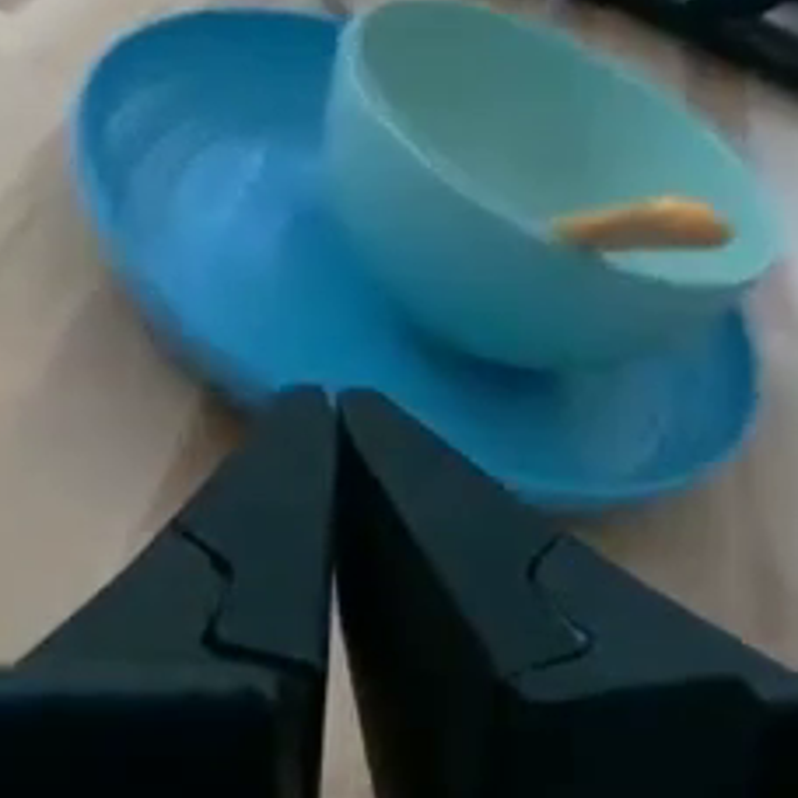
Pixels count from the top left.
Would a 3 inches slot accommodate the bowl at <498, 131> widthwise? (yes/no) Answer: no
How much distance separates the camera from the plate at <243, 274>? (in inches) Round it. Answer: 15 inches
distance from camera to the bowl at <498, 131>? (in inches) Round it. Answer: 16 inches
